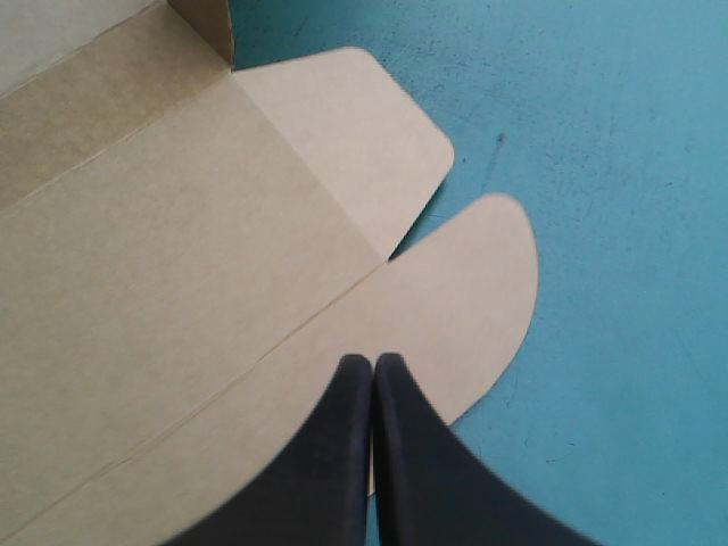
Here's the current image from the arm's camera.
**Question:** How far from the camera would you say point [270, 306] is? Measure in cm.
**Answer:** about 36 cm

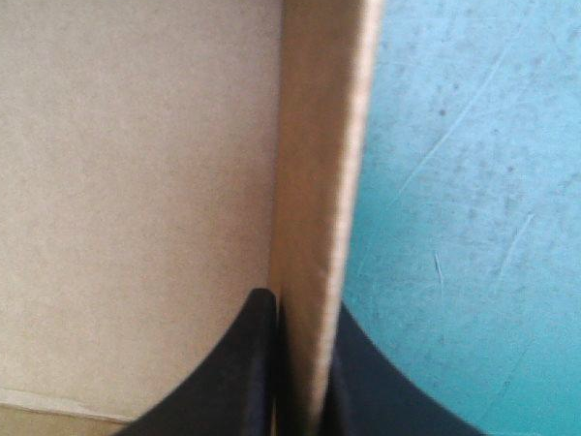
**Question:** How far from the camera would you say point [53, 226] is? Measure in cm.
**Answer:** about 18 cm

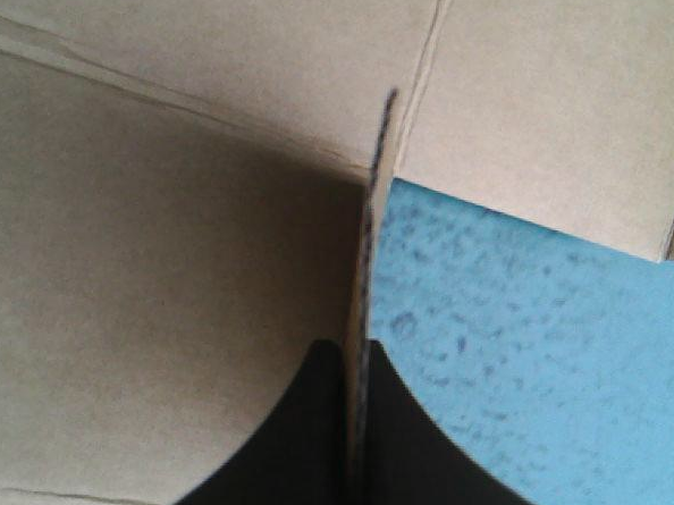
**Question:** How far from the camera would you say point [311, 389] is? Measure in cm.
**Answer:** about 10 cm

